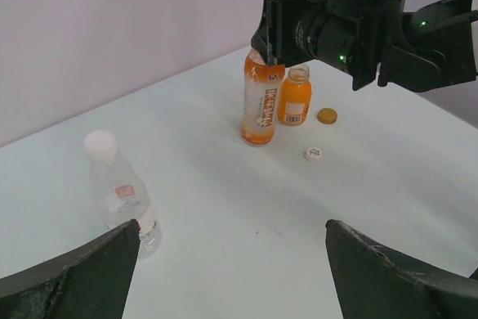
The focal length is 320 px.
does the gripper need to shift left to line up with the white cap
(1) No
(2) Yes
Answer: 2
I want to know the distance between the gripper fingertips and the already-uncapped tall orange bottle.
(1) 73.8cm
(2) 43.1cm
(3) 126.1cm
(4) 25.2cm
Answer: 2
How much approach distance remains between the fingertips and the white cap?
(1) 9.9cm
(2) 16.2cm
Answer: 2
